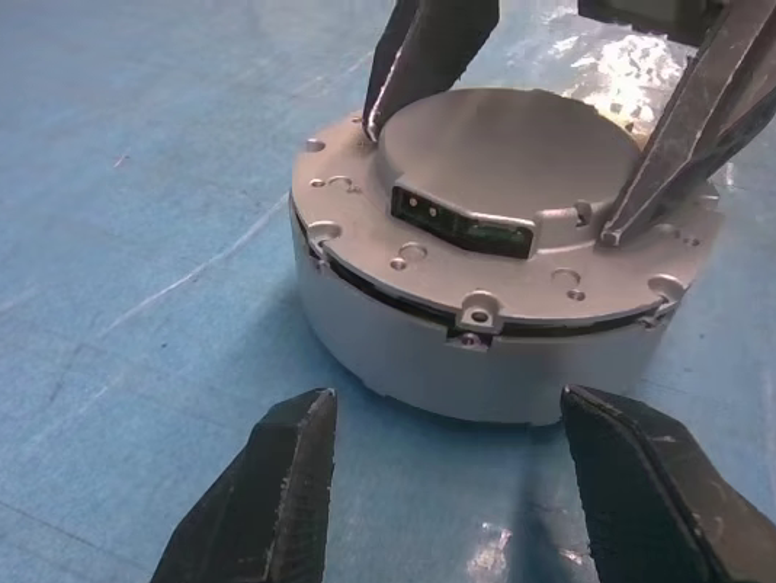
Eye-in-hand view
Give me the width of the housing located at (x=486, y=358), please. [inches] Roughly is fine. ~3 inches
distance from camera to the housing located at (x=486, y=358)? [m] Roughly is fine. ~0.10 meters
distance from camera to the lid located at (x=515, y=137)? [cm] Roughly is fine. ~12 centimeters
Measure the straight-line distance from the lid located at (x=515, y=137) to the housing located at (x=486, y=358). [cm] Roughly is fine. ~5 centimeters
